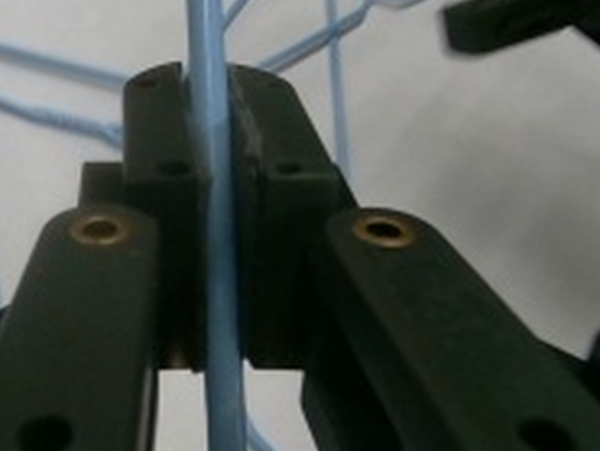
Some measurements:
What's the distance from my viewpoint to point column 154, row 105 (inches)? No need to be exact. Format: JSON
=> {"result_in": 4}
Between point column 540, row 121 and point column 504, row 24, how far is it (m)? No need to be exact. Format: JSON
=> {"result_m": 0.19}
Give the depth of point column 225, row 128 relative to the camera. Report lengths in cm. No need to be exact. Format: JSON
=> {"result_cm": 10}
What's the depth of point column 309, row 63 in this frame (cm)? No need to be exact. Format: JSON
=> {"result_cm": 38}
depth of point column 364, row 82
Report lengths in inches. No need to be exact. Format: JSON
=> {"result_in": 15}
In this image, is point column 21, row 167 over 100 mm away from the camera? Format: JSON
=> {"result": true}
